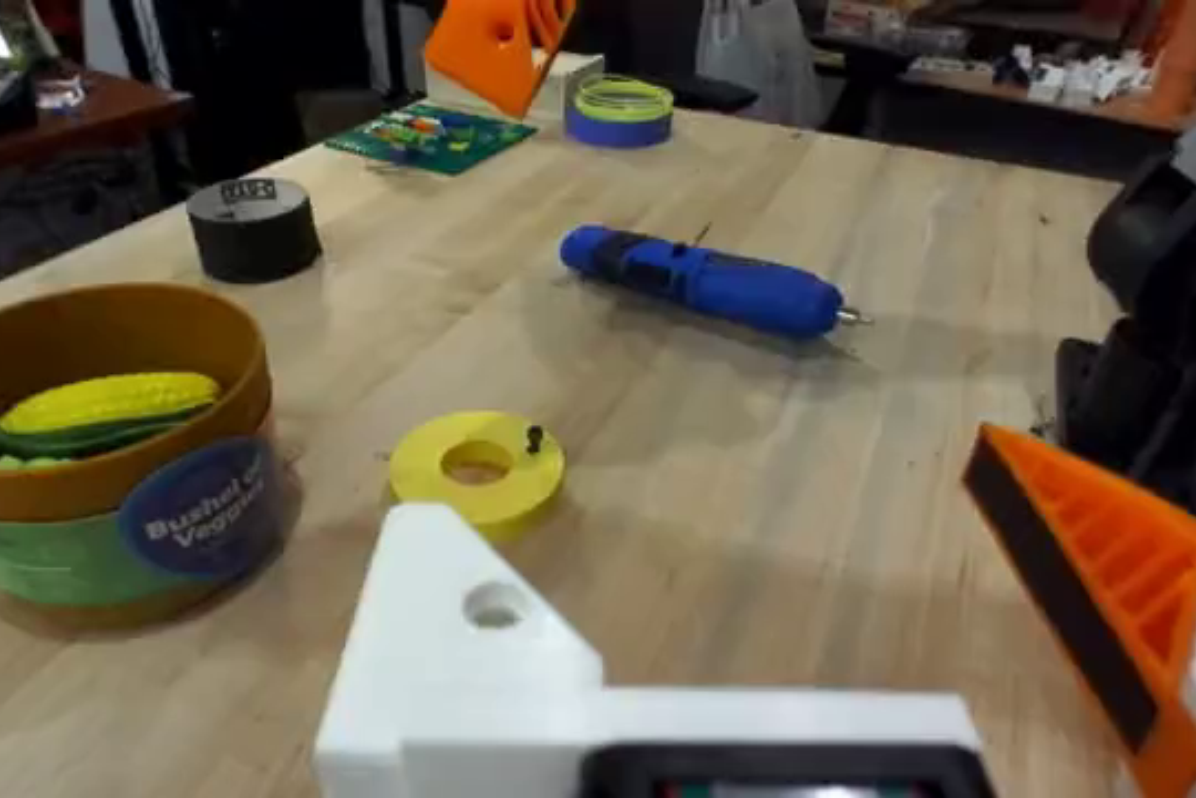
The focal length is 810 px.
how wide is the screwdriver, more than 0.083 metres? No
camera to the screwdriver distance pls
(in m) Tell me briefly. Close to 0.534 metres.
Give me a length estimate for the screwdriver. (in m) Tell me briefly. Around 0.229 metres, longest side.
